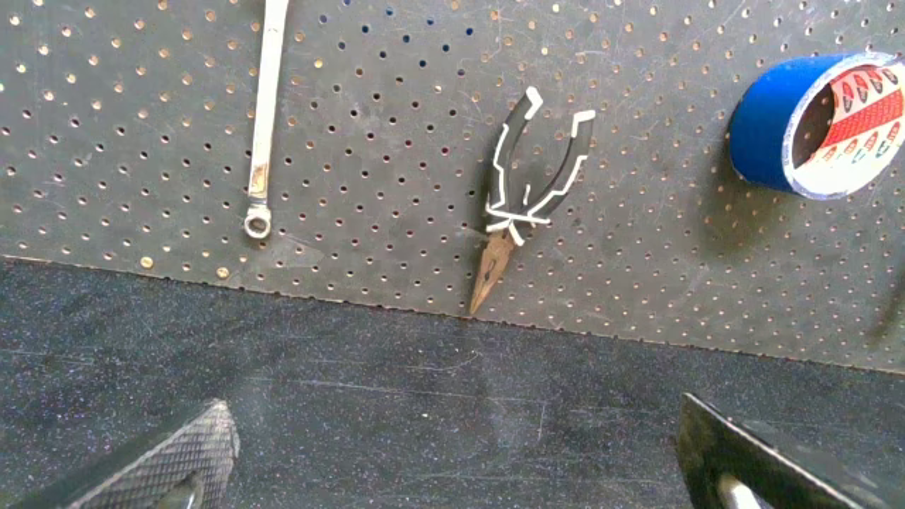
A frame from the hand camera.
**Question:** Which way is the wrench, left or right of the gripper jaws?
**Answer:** left

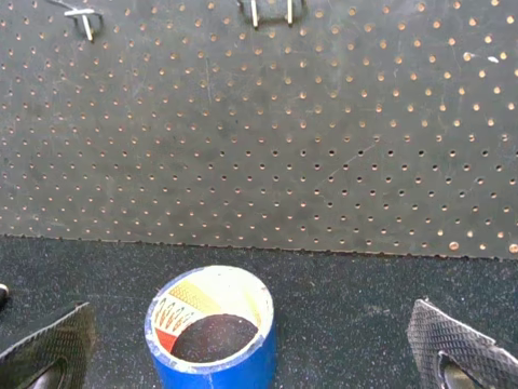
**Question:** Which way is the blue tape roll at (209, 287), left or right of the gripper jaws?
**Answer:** left

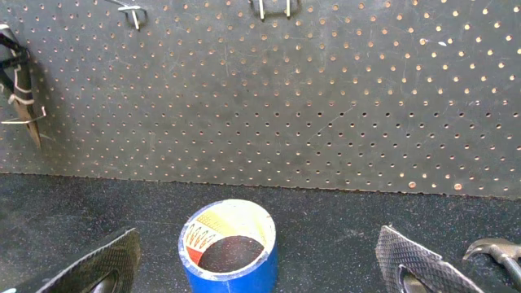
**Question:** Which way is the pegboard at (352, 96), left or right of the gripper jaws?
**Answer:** right

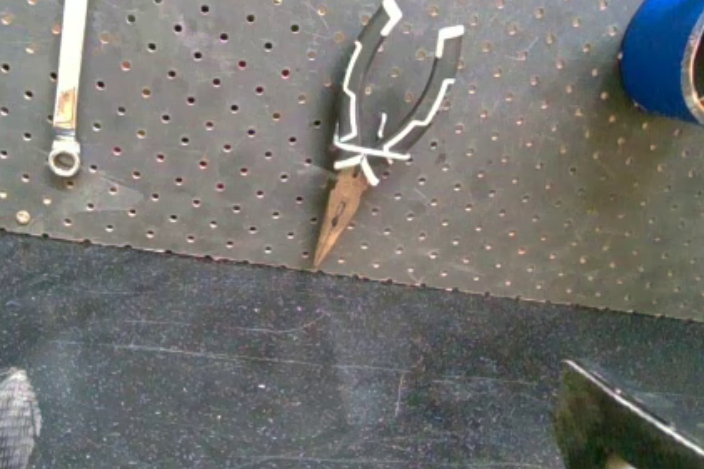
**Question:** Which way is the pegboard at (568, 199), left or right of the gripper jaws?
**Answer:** right

